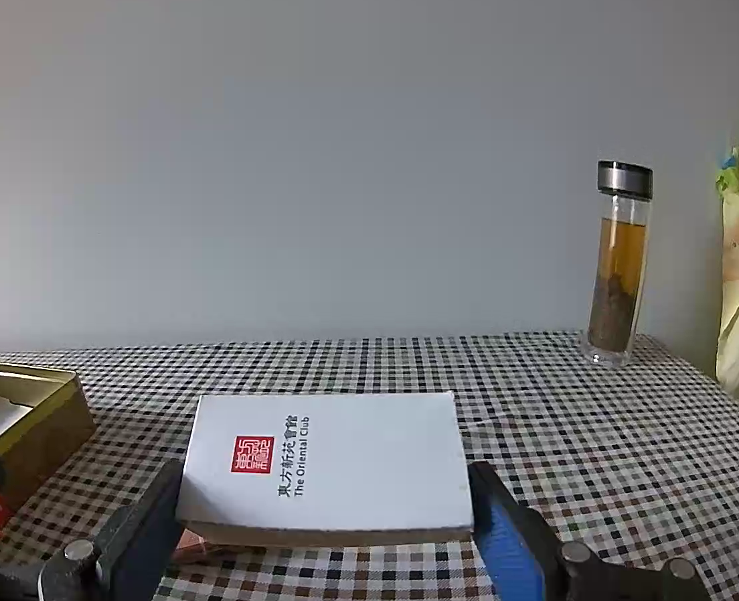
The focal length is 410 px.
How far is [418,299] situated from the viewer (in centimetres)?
46.2

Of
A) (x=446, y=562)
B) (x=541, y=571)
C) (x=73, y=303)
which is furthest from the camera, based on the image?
(x=73, y=303)

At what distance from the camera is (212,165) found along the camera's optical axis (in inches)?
16.13

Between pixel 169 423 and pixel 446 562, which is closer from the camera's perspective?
pixel 446 562

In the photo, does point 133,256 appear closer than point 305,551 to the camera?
No

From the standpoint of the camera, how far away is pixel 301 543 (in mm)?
89

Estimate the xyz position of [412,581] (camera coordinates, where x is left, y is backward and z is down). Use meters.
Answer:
(-0.024, -0.162, 0.132)

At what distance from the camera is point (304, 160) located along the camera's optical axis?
1.361ft

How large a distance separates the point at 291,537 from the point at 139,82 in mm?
493

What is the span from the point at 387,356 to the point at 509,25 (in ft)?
1.346

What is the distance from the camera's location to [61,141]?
1.259 feet

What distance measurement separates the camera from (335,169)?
1.377 feet

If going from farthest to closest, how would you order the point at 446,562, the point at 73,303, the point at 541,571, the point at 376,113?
the point at 73,303 > the point at 376,113 > the point at 446,562 > the point at 541,571

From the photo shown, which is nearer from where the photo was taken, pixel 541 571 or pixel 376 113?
pixel 541 571

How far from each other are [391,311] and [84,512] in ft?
1.195

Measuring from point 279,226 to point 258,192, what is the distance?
0.147ft

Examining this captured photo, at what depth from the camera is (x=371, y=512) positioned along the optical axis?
3.42 inches

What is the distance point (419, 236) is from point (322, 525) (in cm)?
38.5

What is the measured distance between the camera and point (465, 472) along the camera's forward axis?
0.313 ft

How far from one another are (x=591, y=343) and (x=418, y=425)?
38.7 centimetres

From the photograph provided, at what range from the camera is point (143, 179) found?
16.05 inches

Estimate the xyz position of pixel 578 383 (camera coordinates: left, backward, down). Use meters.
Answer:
(-0.204, -0.355, 0.073)

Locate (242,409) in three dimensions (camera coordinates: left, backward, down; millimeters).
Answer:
(35, -106, 30)
